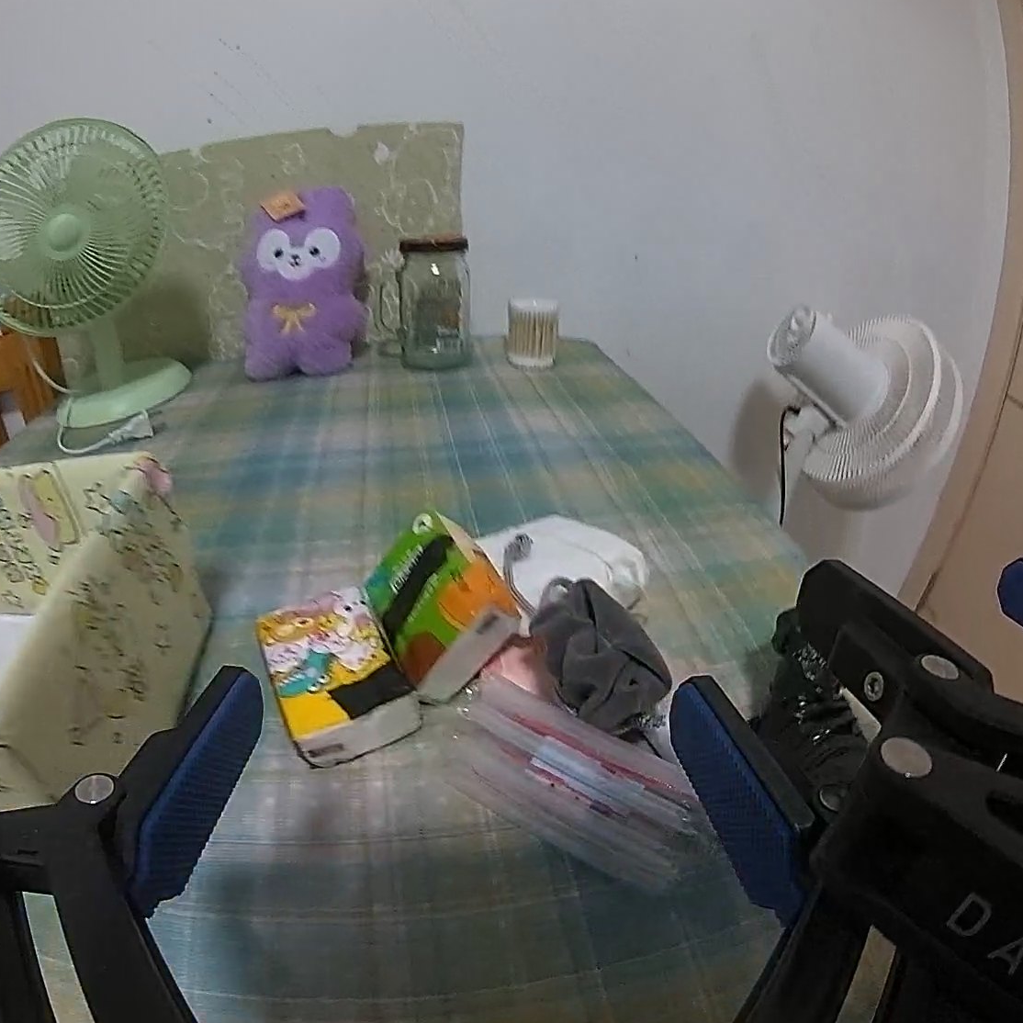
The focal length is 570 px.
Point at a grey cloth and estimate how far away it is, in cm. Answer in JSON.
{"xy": [606, 666], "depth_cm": 17.9}
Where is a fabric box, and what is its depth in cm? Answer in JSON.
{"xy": [81, 687], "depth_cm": 14.1}
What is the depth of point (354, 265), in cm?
57.2
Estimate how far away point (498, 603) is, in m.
0.215
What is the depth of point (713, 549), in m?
0.318
